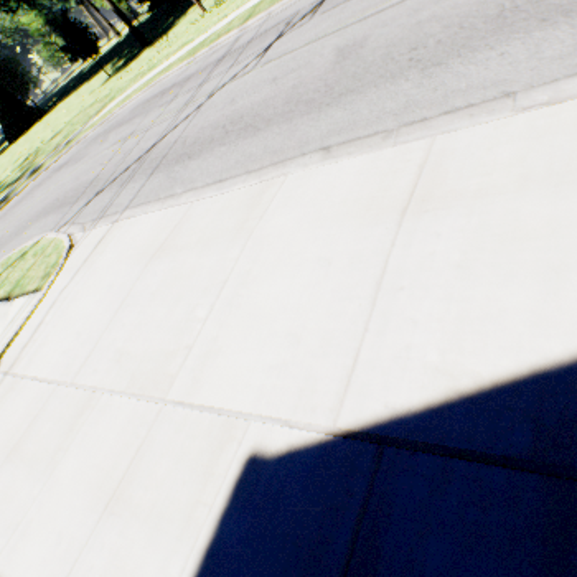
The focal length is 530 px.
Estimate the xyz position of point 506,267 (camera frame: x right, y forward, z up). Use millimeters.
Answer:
(1498, 3747, 169)

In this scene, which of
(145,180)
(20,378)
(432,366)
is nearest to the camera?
(432,366)

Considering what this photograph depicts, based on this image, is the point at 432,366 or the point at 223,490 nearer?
the point at 432,366

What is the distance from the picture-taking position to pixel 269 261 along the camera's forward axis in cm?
569

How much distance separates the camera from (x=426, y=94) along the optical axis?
19.7 feet

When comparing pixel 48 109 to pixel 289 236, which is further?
pixel 48 109

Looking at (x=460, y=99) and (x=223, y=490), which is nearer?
(x=223, y=490)

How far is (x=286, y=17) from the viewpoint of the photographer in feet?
43.9

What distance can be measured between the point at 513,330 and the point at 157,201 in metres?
7.32

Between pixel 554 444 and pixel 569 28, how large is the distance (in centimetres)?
430

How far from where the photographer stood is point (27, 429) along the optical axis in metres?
6.76

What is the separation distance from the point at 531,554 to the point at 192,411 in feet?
9.85

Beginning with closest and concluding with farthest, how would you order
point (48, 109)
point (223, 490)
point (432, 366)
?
point (432, 366) → point (223, 490) → point (48, 109)

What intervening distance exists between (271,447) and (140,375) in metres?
2.33

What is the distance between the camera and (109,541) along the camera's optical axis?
180 inches

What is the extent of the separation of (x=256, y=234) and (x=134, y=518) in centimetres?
310

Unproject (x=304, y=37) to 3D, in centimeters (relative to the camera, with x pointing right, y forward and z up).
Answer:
(34, 1092, 555)

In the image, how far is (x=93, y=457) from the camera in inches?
216

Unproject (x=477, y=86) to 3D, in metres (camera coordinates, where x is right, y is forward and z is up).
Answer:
(2.02, 5.48, 2.18)

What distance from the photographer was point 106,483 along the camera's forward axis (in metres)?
5.08

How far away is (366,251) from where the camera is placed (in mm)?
4775

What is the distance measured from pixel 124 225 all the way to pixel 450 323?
24.3 feet

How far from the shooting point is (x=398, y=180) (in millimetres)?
5218
